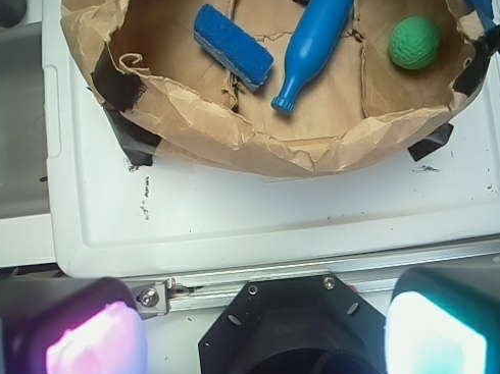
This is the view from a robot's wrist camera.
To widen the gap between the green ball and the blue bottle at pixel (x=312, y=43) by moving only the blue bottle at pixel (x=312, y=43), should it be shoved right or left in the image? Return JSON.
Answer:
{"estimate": "left"}
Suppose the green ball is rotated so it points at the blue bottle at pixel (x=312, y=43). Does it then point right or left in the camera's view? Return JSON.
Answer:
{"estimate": "left"}
